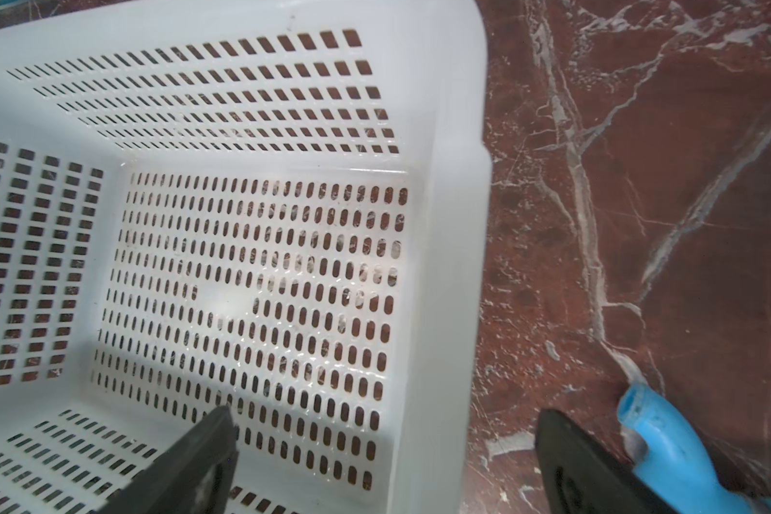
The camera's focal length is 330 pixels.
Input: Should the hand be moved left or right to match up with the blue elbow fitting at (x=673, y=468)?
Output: Right
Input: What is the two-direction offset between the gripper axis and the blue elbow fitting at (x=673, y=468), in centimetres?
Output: 12.1 centimetres to the right; 5.2 centimetres down
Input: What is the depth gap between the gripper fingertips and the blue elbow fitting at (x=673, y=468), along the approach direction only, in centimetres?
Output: About 2.1 centimetres
